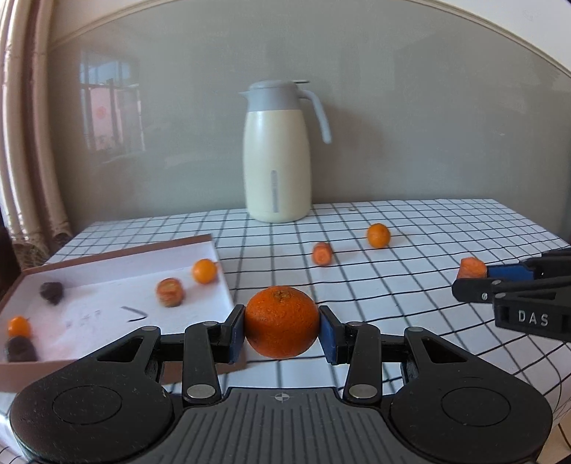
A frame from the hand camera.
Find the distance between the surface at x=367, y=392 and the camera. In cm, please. 5.9 cm
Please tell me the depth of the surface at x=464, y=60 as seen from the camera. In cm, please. 53.4 cm
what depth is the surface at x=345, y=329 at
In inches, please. 4.1 in
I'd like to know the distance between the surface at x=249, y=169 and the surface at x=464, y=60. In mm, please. 669 mm
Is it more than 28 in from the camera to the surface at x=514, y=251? No
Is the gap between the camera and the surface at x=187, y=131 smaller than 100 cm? Yes
